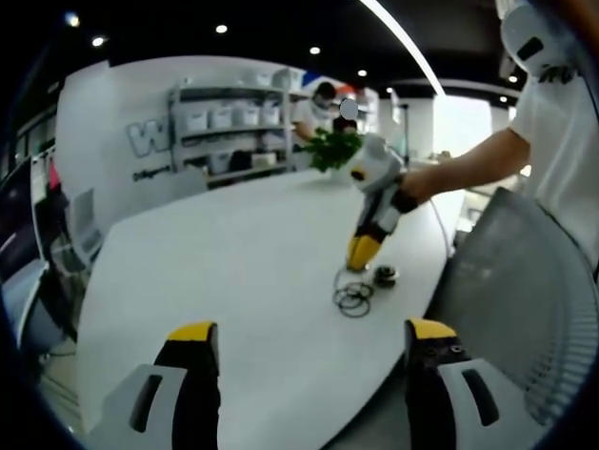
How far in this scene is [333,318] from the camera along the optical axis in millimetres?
247

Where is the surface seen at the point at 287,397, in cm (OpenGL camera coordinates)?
(-1.4, -17.1, -14.8)

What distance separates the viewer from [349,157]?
3.033 feet

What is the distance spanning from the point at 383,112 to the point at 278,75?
3.365 meters

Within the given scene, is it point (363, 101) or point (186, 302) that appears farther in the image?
point (363, 101)

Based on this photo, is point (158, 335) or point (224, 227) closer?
point (158, 335)

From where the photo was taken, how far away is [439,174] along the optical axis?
0.267 metres

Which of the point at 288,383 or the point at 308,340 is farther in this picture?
the point at 308,340

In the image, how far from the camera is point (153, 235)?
558 millimetres

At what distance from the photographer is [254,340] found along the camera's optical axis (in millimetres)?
219

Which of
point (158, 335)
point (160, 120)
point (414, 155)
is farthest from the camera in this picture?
point (414, 155)

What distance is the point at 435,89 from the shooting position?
3.012 meters

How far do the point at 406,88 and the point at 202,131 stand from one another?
5.090m

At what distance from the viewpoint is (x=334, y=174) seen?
102.3cm

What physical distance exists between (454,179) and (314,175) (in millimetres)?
1078

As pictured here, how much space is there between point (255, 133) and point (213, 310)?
299.9 cm

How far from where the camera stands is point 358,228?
301 mm

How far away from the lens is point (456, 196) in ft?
2.538

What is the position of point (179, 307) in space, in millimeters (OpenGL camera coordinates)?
(-196, -132, -268)

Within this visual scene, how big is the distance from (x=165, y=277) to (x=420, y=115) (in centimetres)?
566.5

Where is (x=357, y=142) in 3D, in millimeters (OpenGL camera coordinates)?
(279, 401, -899)

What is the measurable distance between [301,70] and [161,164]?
2803 mm

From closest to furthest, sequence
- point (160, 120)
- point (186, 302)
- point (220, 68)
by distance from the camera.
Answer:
point (186, 302), point (160, 120), point (220, 68)
